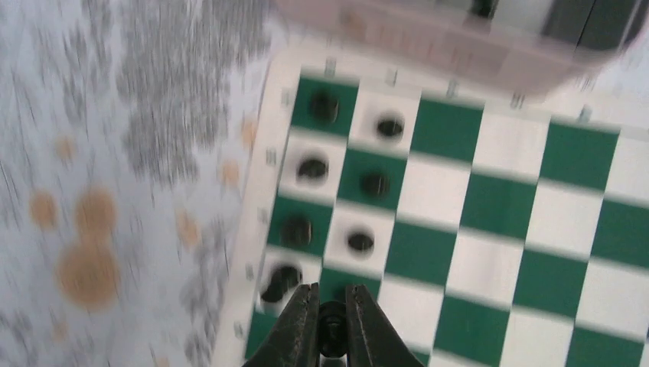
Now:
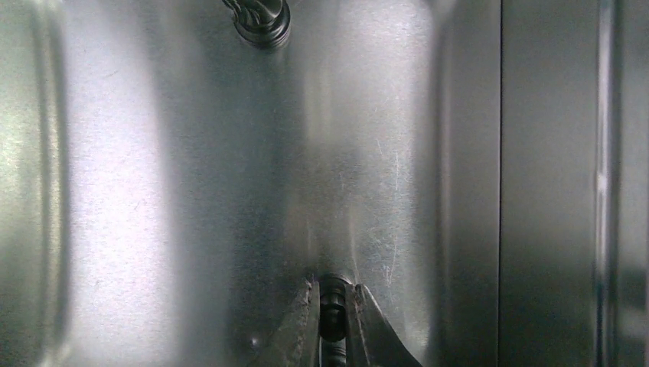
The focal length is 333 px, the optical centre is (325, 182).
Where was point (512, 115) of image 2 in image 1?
out of view
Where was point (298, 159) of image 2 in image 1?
out of view
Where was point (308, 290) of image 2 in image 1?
on the gripper
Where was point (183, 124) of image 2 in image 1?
out of view
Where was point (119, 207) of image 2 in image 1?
out of view
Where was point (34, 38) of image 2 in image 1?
out of view
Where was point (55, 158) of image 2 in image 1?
out of view
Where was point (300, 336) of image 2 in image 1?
on the gripper
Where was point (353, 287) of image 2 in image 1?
on the gripper
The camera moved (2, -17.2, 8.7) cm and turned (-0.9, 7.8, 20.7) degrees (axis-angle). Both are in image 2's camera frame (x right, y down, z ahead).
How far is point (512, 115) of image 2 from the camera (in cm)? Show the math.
Match in image 1: out of view, so can't triangulate
Depth by eye: about 9.6 cm
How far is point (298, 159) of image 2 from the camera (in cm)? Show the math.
Match in image 1: out of view, so can't triangulate
Depth by eye: about 10.4 cm
